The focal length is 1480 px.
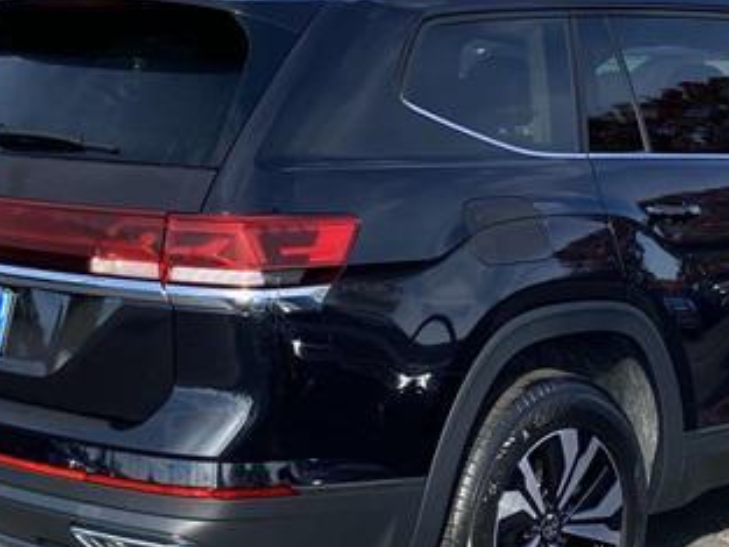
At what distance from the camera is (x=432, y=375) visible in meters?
3.53

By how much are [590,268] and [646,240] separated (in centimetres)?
27

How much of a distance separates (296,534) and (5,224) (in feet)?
3.39

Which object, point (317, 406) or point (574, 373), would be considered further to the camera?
point (574, 373)

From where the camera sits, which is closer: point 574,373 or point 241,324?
point 241,324

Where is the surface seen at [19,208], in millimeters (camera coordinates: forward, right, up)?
(3652, -825, 159)

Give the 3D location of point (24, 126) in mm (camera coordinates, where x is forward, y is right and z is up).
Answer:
(3898, -872, 380)

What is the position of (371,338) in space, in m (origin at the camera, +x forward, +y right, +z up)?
(3.44, 0.02, -0.15)

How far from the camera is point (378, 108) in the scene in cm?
363

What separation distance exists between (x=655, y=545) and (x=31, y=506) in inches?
90.5

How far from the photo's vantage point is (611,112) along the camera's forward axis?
4.17 metres

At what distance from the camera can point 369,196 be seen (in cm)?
348

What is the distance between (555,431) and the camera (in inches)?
150

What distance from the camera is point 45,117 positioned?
3.89 metres

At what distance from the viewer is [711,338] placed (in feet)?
13.8

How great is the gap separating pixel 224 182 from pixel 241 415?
0.52m

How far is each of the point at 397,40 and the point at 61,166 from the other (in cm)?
88

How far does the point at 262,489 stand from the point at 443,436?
0.48 meters

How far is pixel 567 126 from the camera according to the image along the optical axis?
13.3 ft

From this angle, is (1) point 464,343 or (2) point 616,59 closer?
(1) point 464,343

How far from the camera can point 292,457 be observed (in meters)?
3.39
